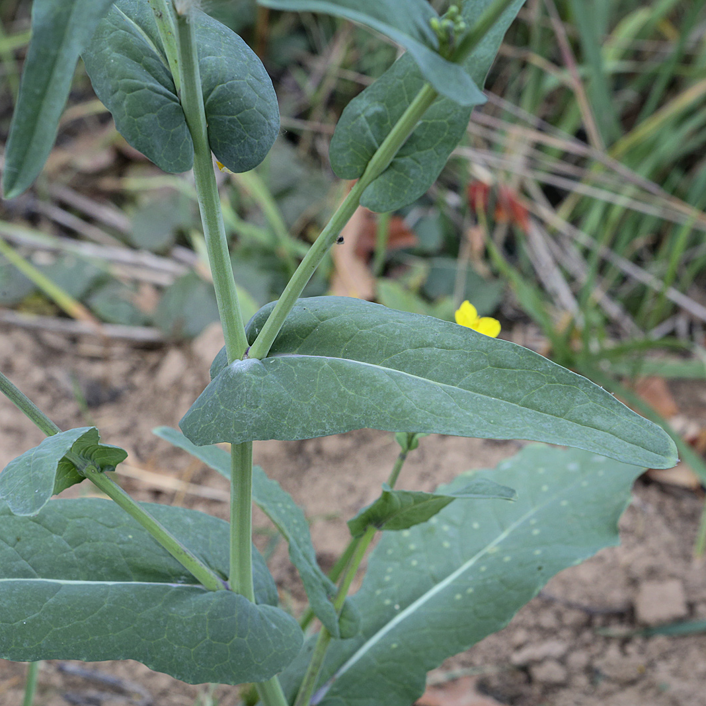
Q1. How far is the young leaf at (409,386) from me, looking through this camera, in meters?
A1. 0.275 m

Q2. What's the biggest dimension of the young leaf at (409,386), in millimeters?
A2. 125 mm

